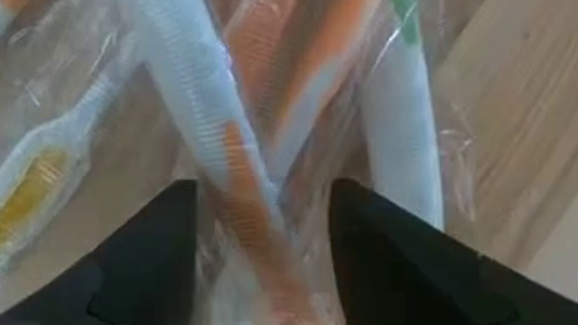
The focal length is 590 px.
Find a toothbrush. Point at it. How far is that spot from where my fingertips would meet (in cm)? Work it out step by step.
Where the fingertips would meet: pixel (272, 204), depth: about 11.0 cm
Toothbrush: pixel (164, 6), depth: about 9.6 cm
Forward = object depth - fingertip depth = 9.6 - 11.0 = -1.4 cm
Right of the fingertips: about -1.9 cm
Down from the fingertips: about -3.5 cm
Total distance = sqrt(forward^2 + right^2 + down^2) = sqrt((-1.4)^2 + (-1.9)^2 + (-3.5)^2) = 4.2 cm
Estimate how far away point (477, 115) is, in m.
0.13
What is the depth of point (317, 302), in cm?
11.9
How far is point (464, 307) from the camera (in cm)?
6.1
